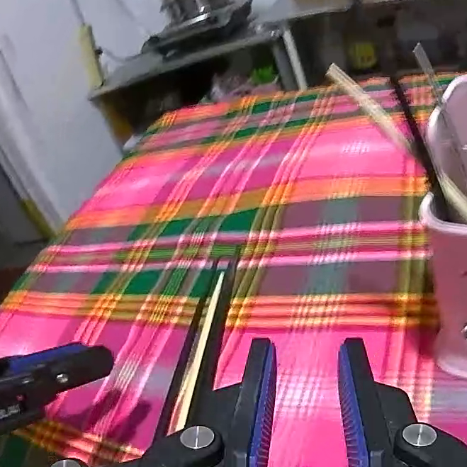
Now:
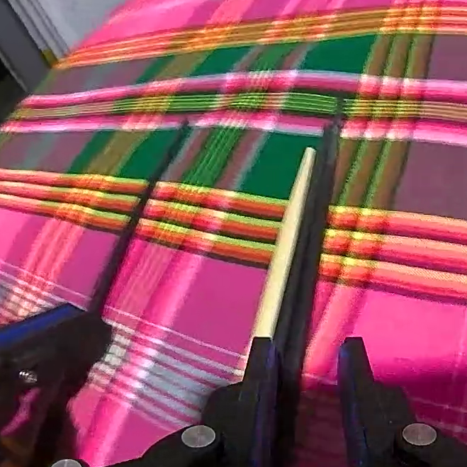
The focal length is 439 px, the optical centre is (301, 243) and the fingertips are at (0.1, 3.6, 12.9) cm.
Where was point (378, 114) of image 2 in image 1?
[256, 253]
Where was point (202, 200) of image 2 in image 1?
[170, 303]
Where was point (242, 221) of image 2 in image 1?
[189, 313]
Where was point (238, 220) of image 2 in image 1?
[187, 312]
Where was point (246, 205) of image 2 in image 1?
[191, 304]
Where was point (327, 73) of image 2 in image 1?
[232, 232]
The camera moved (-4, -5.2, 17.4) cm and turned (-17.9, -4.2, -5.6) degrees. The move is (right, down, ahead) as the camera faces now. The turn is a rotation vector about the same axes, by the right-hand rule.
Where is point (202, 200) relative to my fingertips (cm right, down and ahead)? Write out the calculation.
Same point in image 1: (170, 303)
Lens distortion: too large to triangulate
Estimated depth ~ 18.0 cm
Right of the camera = (x - centre x) * depth / focal length = (202 - 301) * 18.0 / 439 = -4.1 cm
Down from the camera = (y - centre y) * depth / focal length = (200 - 243) * 18.0 / 439 = -1.8 cm
From the fingertips = (right, down, depth) - fingertips = (-4.1, -1.8, 18.0) - (0.1, 3.6, 12.9) = (-4.2, -5.4, 5.1) cm
Would the fingertips close on that exact spot? no
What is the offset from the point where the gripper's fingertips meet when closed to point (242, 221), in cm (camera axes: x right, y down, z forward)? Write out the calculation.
Same point in image 1: (189, 313)
Lens distortion: too large to triangulate
Estimated depth ~ 16.9 cm
Right of the camera = (x - centre x) * depth / focal length = (242 - 301) * 16.9 / 439 = -2.3 cm
Down from the camera = (y - centre y) * depth / focal length = (221 - 243) * 16.9 / 439 = -0.8 cm
From the fingertips = (right, down, depth) - fingertips = (-2.3, -0.8, 16.9) - (0.1, 3.6, 12.9) = (-2.4, -4.4, 4.0) cm
Would the fingertips close on that exact spot? no
